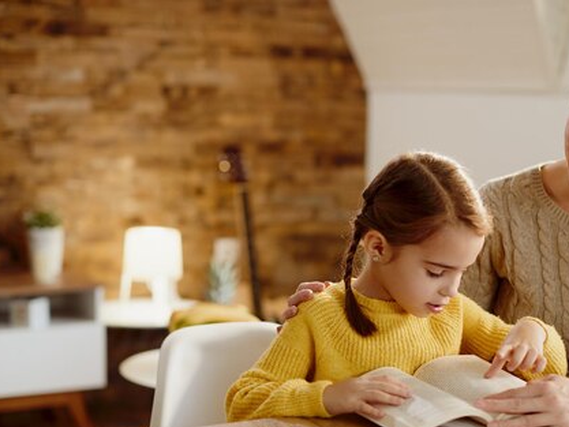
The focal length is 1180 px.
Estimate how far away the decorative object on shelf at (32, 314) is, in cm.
398.0
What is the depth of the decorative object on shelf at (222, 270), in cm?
449.0
